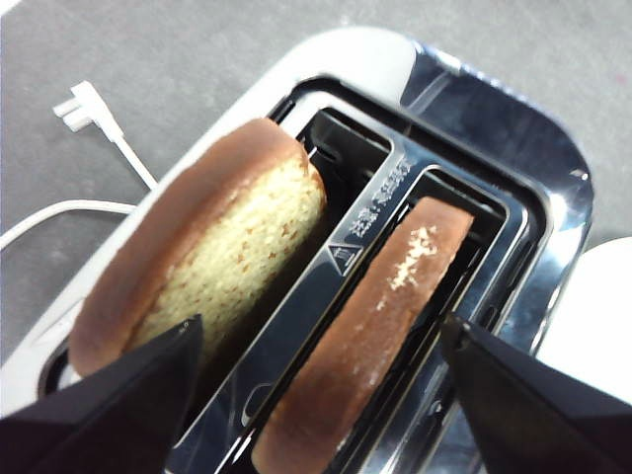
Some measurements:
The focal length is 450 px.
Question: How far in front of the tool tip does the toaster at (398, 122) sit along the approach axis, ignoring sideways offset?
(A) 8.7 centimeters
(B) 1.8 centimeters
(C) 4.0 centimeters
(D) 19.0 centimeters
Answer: (A)

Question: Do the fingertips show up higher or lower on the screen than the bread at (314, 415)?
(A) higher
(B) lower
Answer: (A)

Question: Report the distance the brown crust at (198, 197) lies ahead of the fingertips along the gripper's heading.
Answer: 1.4 centimeters

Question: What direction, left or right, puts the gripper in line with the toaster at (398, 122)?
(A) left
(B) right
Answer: (B)

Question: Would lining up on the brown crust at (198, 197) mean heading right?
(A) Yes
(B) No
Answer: (B)

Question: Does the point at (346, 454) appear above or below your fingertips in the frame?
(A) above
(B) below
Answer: (B)

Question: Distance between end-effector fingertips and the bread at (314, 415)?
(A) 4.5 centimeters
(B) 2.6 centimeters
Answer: (B)

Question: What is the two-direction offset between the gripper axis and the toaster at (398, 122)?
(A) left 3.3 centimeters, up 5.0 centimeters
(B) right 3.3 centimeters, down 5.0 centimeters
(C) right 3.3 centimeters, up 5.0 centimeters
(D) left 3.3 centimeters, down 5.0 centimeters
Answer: (C)

